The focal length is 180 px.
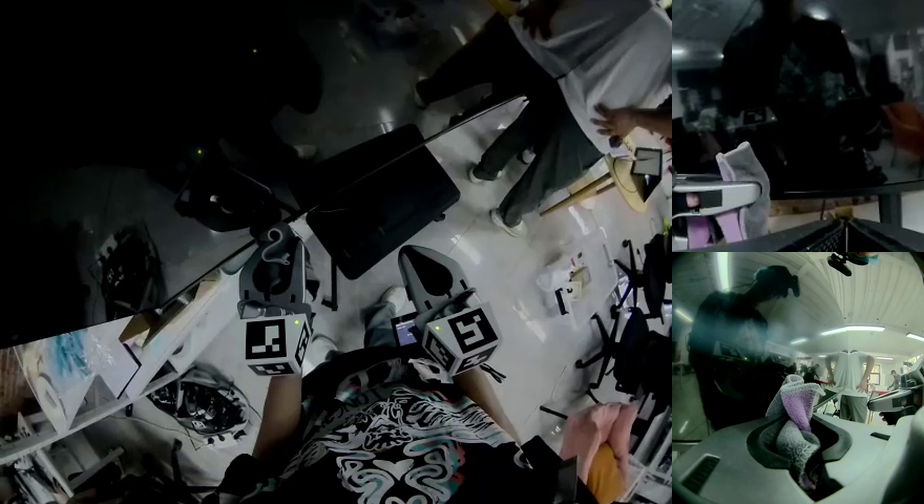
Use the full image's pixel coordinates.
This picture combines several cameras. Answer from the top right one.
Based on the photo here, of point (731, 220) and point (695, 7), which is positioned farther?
point (695, 7)

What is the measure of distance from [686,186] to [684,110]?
0.607ft

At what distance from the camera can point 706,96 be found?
0.967ft

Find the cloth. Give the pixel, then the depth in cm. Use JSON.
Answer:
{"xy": [757, 211], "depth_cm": 22.2}

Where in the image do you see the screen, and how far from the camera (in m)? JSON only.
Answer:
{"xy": [878, 40], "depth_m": 0.207}

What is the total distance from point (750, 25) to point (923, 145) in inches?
12.19

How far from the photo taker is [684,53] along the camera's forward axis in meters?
0.30

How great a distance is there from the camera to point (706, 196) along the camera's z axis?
0.18 meters

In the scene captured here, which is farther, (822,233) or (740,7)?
(740,7)

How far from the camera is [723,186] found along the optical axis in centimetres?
19.4

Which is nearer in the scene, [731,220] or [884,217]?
[731,220]

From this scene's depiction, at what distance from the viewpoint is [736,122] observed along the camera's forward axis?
11.13 inches

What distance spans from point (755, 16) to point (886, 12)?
0.19 meters

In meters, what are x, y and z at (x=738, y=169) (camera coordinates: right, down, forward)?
(-0.077, 0.055, 0.230)

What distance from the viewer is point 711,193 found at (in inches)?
7.29

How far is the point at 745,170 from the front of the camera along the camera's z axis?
23.3 centimetres

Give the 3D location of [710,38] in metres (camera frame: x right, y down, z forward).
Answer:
(-0.150, -0.142, 0.280)

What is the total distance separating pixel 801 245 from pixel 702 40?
334 millimetres

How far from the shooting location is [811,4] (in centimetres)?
22.7
